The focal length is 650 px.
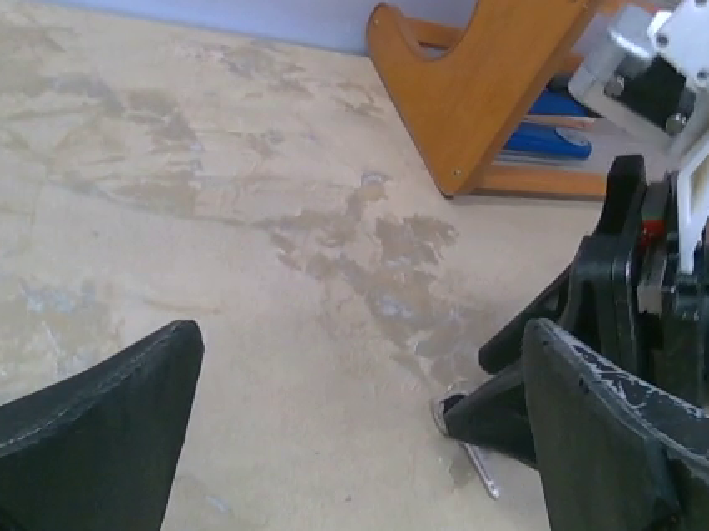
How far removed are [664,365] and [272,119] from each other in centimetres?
29.6

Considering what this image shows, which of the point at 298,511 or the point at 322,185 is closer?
the point at 298,511

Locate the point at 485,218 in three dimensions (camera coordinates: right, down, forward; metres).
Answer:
(0.089, -0.032, 0.434)

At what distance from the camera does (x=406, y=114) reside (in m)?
0.468

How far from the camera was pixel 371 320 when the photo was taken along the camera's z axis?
1.119ft

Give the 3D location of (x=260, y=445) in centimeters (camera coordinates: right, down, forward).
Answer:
(-3.9, 7.4, 27.7)

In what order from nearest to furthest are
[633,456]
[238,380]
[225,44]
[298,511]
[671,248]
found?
[633,456], [671,248], [298,511], [238,380], [225,44]

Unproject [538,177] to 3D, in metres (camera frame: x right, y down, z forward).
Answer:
(0.130, -0.062, 0.448)

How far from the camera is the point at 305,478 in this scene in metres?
0.275

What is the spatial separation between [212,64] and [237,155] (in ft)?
0.290

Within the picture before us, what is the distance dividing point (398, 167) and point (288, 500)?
0.239m

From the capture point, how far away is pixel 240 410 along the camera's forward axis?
0.930ft

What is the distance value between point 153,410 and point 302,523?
0.529ft

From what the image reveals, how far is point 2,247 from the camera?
0.290m

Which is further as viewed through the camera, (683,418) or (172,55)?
(172,55)

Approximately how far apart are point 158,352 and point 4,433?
0.127 ft

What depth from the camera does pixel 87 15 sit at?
1.360 feet

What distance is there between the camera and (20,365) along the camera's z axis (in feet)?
0.858

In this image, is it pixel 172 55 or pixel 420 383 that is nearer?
pixel 420 383

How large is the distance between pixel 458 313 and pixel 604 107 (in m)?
0.200

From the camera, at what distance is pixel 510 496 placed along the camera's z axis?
0.998 ft

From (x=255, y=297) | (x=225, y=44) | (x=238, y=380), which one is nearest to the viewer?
(x=238, y=380)

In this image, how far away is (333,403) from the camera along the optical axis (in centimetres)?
30.2
